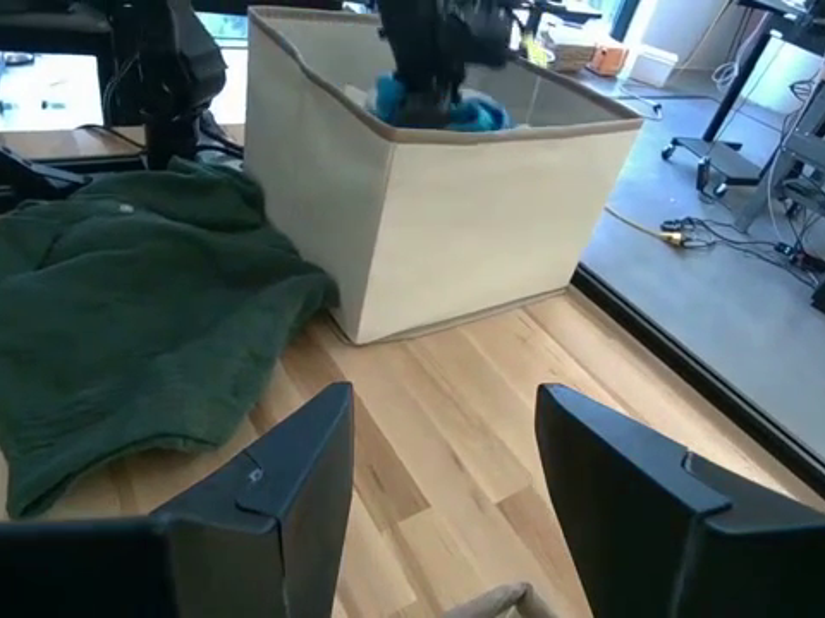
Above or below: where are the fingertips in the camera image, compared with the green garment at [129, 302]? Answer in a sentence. In the camera image, the fingertips are below the green garment at [129, 302].
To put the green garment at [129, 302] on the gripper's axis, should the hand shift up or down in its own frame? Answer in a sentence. Go down.
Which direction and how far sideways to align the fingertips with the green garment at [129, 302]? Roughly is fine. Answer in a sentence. My estimate is 236mm left.
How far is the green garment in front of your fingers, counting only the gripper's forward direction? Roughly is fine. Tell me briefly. 333mm.
